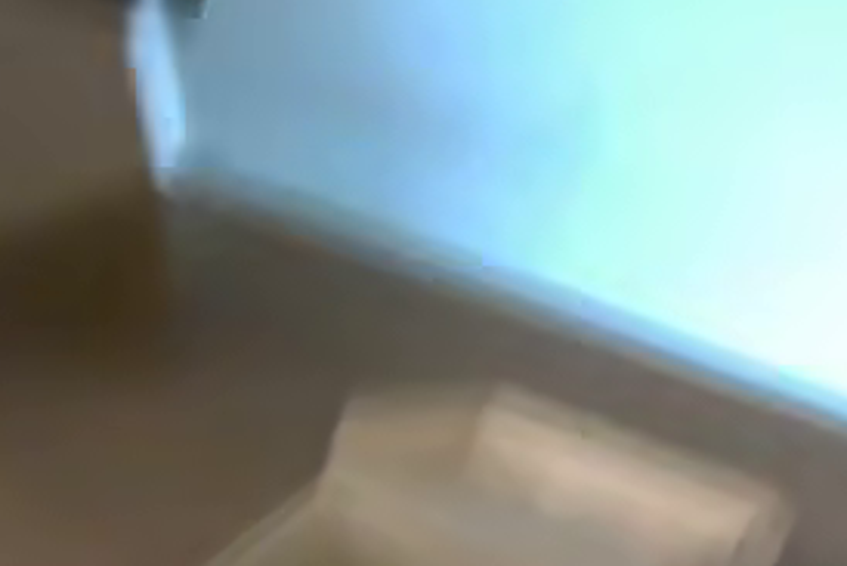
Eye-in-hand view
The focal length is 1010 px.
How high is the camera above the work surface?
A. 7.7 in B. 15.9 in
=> B
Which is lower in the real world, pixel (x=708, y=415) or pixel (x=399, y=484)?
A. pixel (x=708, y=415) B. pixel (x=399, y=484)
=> A
